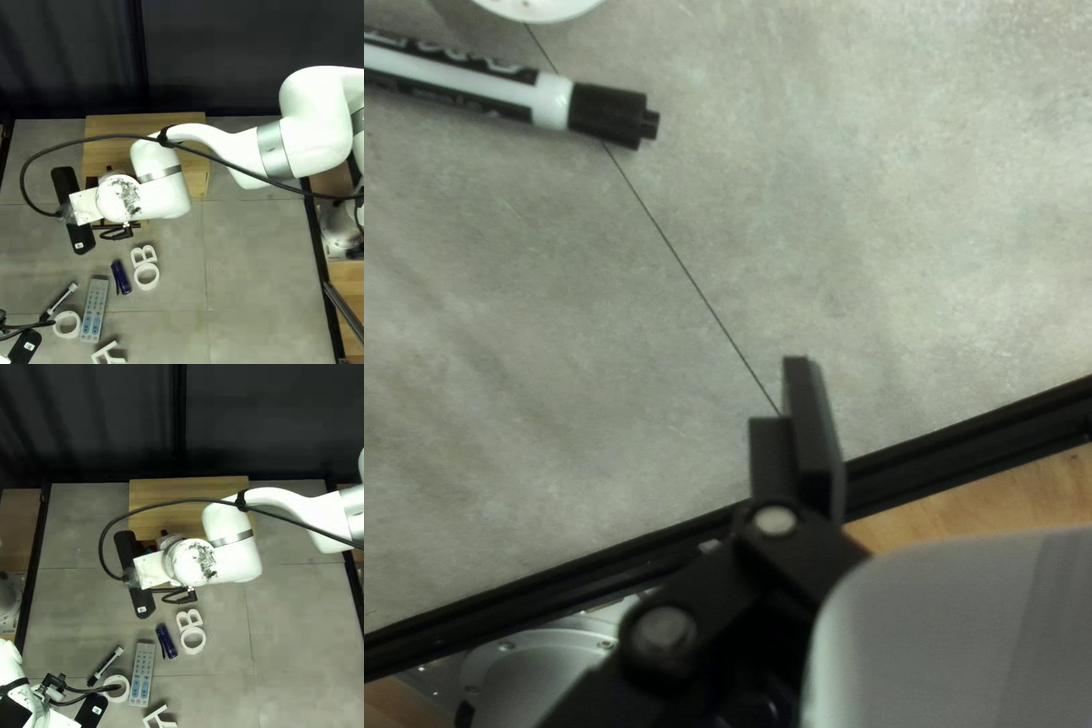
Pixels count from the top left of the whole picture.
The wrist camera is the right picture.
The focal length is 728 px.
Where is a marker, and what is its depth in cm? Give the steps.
Location: (444, 76)
Edge pixels: (443, 103), (456, 50)
Apparent size = √((456 − 443)² + (103 − 50)²) = 55 px
Physical size ≈ 1.5 cm
Depth = focal length × physical size / apparent size = 728 × 1.5 / 55 = 19.9 cm
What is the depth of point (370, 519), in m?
0.336
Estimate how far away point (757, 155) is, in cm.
24.4
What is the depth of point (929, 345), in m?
0.293
